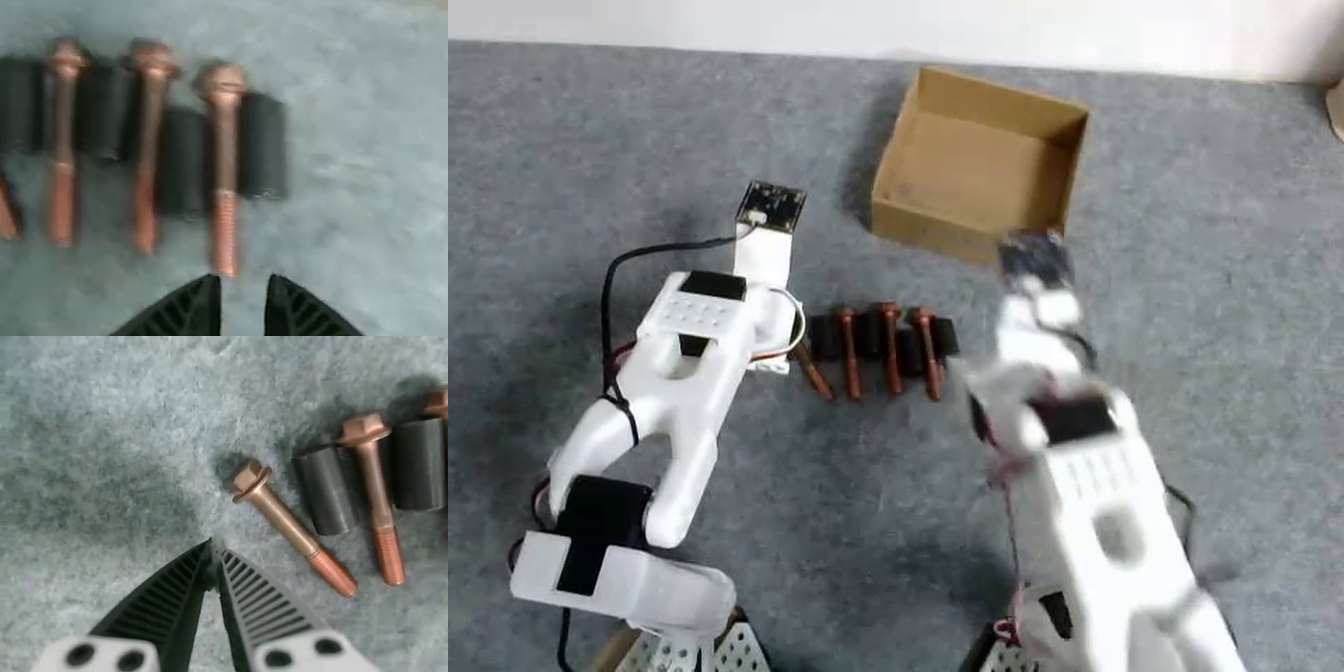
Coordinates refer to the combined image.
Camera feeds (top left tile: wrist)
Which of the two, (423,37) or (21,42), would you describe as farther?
(21,42)

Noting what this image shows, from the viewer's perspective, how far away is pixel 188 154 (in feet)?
0.63

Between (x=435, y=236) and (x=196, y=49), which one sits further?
(x=196, y=49)

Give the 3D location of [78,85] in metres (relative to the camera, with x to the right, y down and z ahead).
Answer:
(-0.055, -0.031, 0.209)

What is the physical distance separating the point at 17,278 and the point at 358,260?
127mm

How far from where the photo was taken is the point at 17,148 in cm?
20.2

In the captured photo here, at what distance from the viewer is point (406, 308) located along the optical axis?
185 mm

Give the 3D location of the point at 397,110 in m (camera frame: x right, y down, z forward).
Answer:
(0.064, -0.021, 0.198)

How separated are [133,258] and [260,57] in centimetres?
9.1

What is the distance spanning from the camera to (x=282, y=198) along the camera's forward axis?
0.20 metres

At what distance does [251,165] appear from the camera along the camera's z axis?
0.621 feet

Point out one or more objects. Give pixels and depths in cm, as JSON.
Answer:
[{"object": "far-end bolt", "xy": [224, 166], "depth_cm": 19.2}]

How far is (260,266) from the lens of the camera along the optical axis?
0.19 m

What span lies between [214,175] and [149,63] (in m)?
0.05

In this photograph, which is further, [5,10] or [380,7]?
[5,10]

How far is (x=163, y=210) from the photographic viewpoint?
19.3 cm

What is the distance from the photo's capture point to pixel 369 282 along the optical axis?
188mm

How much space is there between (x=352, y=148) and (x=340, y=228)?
1.17 inches
